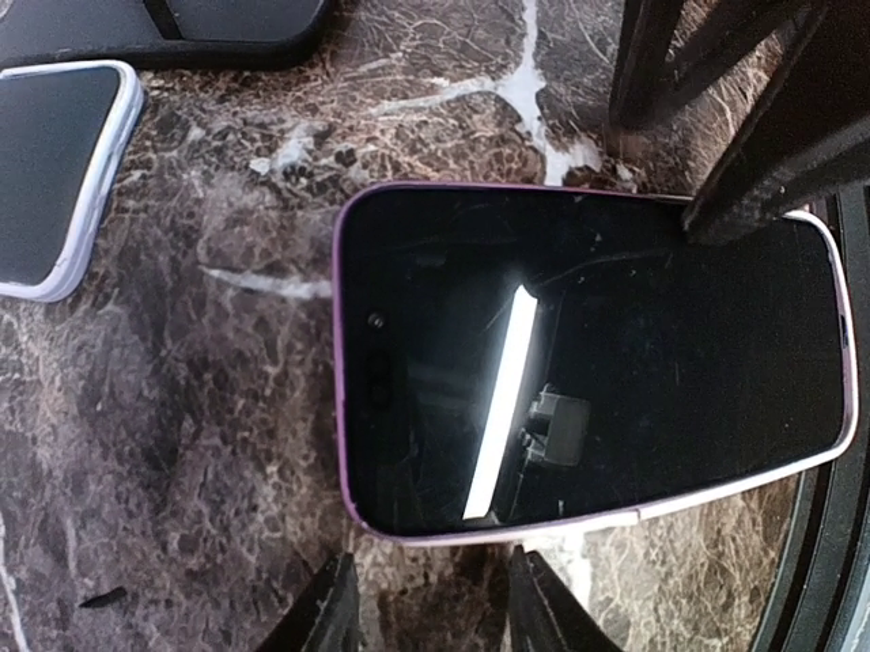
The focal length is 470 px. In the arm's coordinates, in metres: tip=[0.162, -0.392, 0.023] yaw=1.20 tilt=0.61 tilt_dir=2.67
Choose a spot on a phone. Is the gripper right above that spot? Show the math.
Phone: at (585, 353)
Spot straight below the gripper: (432, 564)
Gap right in the picture ≈ 0.032 m
Gap up in the picture ≈ 0.048 m
Picture right, in the arm's axes = (cos(yaw), sin(yaw)) = (cos(1.20), sin(1.20)) = (0.362, 0.932)
Picture up, in the arm's axes = (-sin(yaw), cos(yaw)) = (-0.932, 0.362)
Move = gap right * picture right + gap up * picture up = 0.032 * (0.362, 0.932) + 0.048 * (-0.932, 0.362) = (-0.033, 0.047) m
Target = tip + move = (0.162, -0.392) + (-0.033, 0.047) = (0.129, -0.345) m
Distance to move = sqrt((-0.033)^2 + 0.047^2) = 0.057 m
Lined up (within 0.02 m)? 0.057 >= 0.02, so no
